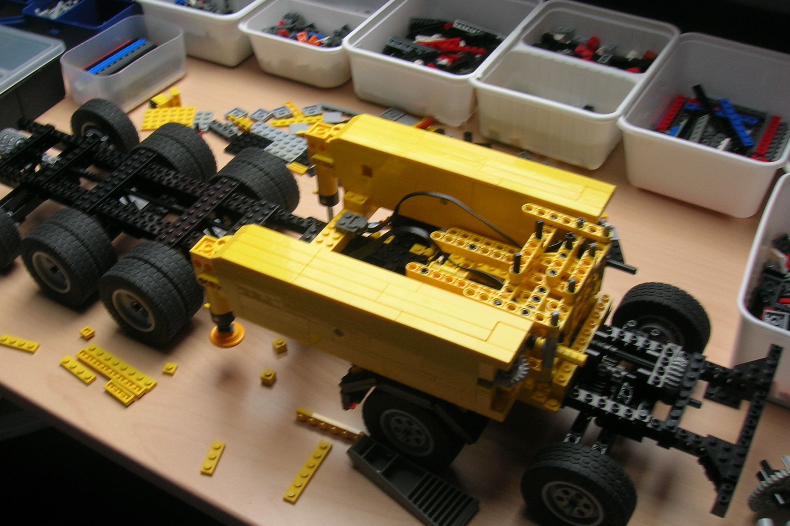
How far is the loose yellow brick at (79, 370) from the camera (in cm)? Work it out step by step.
Edge pixels: (62, 357), (93, 381)
Real span ≈ 2.7 cm
Apparent span = √((93 − 62)² + (381 − 357)²) = 39 px
Focal length ≈ 870 px
Depth = focal length × real span ÷ apparent span = 870 × 2.7 ÷ 39 = 60.2 cm
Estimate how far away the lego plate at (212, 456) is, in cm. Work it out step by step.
Edge pixels: (220, 441), (204, 475)
Real span ≈ 2.3 cm
Apparent span = √((220 − 204)² + (475 − 441)²) = 38 px
Depth = focal length × real span ÷ apparent span = 870 × 2.3 ÷ 38 = 52.7 cm
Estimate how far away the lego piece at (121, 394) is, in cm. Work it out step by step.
Edge pixels: (106, 382), (132, 402)
Real span ≈ 2.2 cm
Apparent span = √((132 − 106)² + (402 − 382)²) = 33 px
Depth = focal length × real span ÷ apparent span = 870 × 2.2 ÷ 33 = 58.0 cm
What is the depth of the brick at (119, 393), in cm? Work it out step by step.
Edge pixels: (106, 382), (132, 403)
Real span ≈ 2.2 cm
Apparent span = √((132 − 106)² + (403 − 382)²) = 33 px
Depth = focal length × real span ÷ apparent span = 870 × 2.2 ÷ 33 = 58.0 cm
